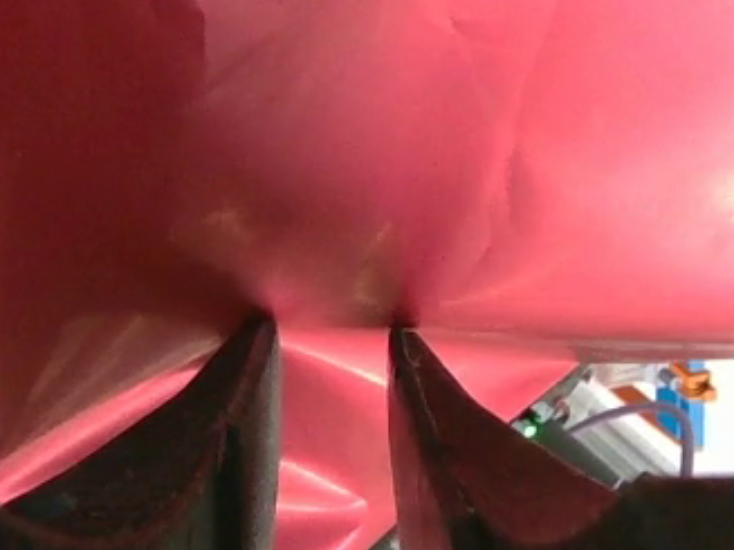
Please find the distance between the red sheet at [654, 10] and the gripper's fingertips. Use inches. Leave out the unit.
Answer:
3.2
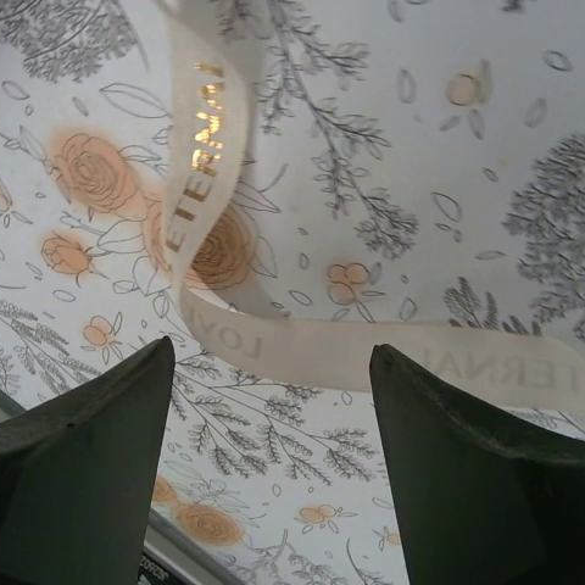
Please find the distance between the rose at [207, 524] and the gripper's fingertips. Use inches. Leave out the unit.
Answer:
6.6
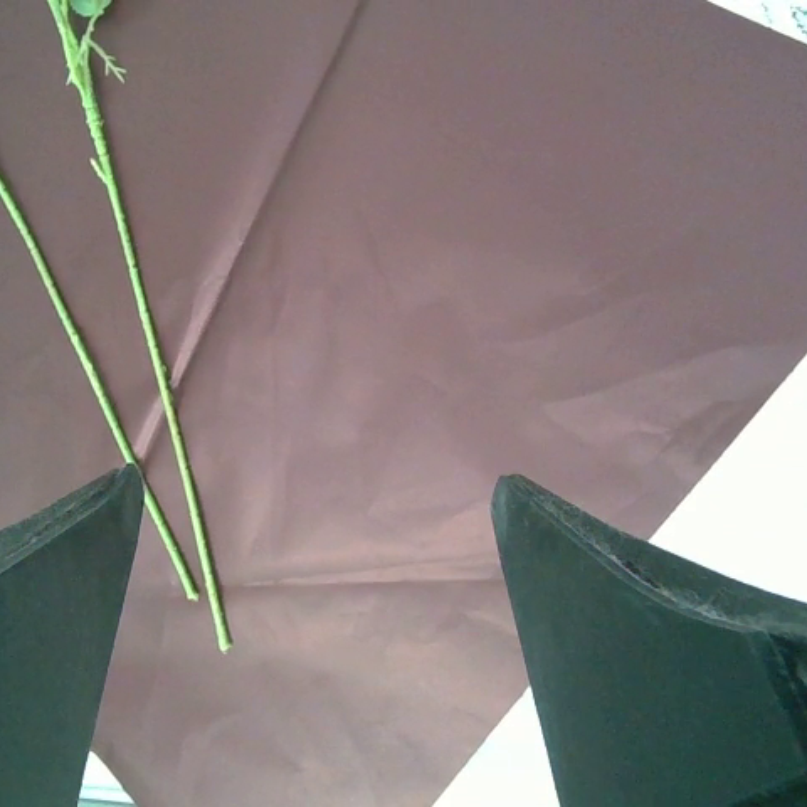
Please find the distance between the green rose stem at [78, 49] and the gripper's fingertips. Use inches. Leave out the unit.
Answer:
13.5
